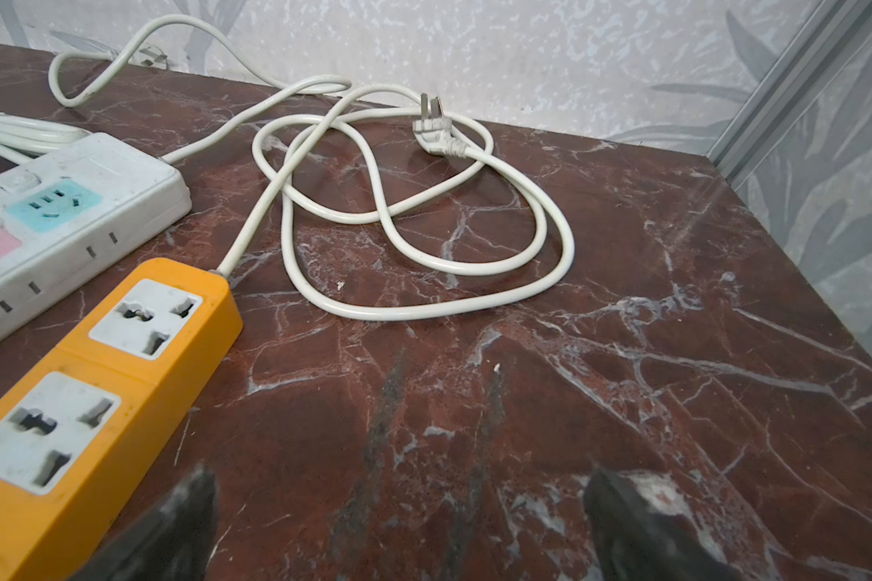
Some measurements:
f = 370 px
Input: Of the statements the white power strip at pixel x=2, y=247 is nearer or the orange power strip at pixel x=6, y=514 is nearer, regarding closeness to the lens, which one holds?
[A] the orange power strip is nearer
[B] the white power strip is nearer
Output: [A] the orange power strip is nearer
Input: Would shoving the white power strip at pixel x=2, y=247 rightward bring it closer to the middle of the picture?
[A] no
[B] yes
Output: [B] yes
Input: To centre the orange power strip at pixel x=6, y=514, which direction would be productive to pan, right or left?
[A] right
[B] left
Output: [B] left
